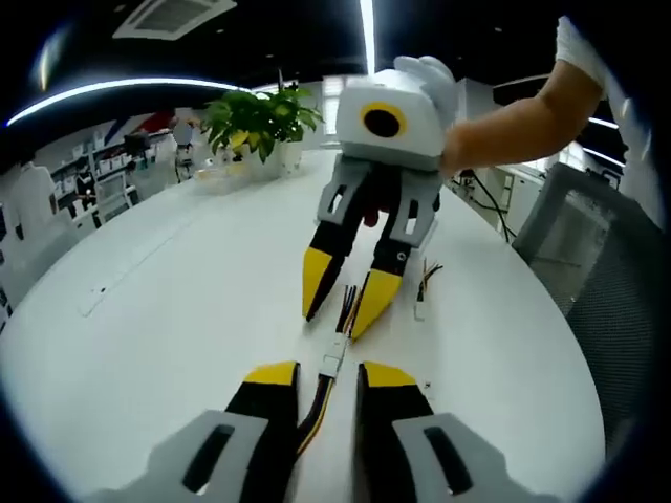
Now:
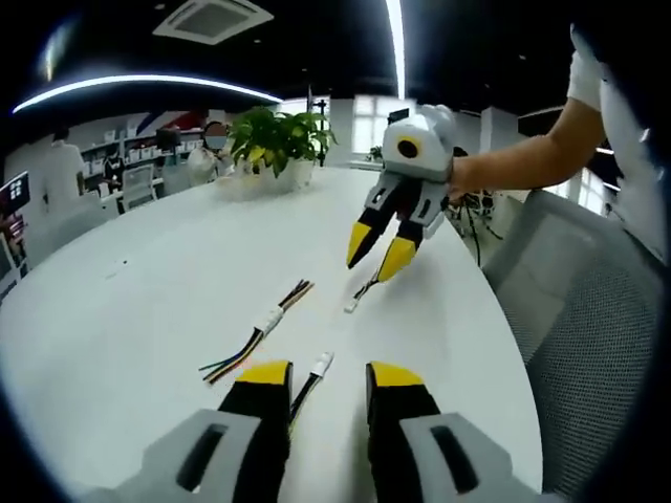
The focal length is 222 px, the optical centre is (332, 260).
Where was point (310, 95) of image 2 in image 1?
[281, 79]
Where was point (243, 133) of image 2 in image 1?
[220, 120]
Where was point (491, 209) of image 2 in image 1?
[472, 178]
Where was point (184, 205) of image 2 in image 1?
[162, 208]
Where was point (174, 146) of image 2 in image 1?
[144, 150]
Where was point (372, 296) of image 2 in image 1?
[431, 292]
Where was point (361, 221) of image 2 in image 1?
moved
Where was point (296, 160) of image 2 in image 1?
[282, 142]
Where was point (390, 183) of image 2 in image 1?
moved
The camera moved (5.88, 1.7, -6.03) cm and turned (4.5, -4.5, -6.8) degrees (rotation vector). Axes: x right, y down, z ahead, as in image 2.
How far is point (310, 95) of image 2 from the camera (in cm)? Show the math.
Same point in image 1: (281, 79)
Lens distortion: too large to triangulate
Depth by eye ≈ 168.3 cm
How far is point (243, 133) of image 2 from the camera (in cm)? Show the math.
Same point in image 1: (220, 120)
Lens distortion: too large to triangulate
Depth by eye ≈ 60.7 cm
